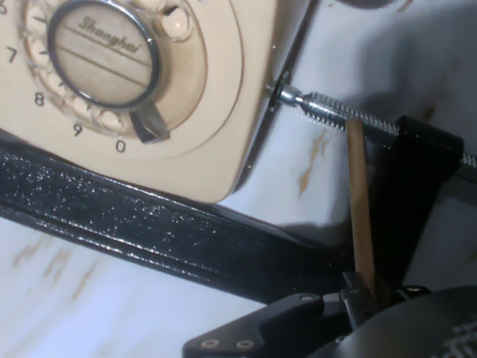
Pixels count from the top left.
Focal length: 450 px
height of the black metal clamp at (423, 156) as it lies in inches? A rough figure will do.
It stands 1 inch high.
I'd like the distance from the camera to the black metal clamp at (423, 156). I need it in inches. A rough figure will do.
The black metal clamp at (423, 156) sits about 10 inches away.
